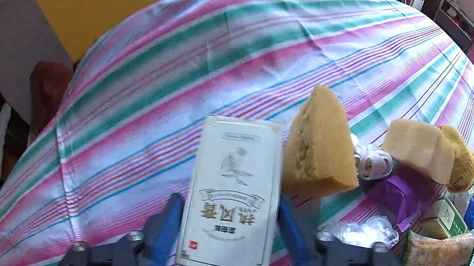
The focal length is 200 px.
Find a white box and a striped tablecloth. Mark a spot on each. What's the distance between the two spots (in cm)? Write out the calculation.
White box: at (234, 196), depth ~ 11.1 cm
Striped tablecloth: at (234, 53), depth ~ 20.0 cm
Difference across the image ~ 12.7 cm
Depth difference = 20.0 - 11.1 = 8.9 cm
Distance = sqrt(difference across the image**2 + depth difference**2) = sqrt(12.7**2 + 8.9**2) = 15.5 cm
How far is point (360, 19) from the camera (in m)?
0.233
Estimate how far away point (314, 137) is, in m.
0.109
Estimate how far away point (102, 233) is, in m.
0.152
